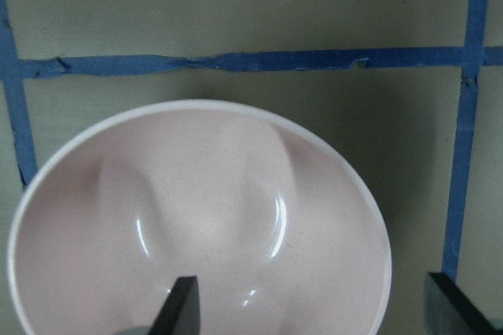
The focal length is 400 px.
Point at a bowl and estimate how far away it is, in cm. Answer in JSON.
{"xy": [217, 191], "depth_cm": 21.7}
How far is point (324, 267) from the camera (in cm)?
20.5
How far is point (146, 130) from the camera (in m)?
0.196
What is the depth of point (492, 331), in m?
0.110
